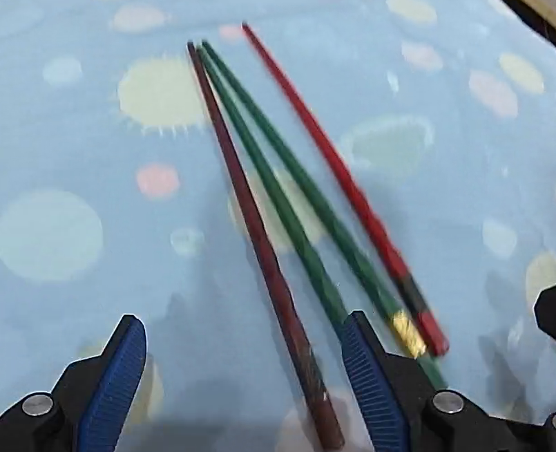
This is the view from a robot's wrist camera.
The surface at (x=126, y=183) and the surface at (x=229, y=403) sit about 107 mm from each other.
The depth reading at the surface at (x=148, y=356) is 147 mm.
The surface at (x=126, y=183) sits 186 mm from the camera.
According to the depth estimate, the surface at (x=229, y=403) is 144 mm from the camera.
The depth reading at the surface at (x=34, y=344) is 138 mm.
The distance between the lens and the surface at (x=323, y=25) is 293 mm.
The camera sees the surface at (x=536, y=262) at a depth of 209 mm.
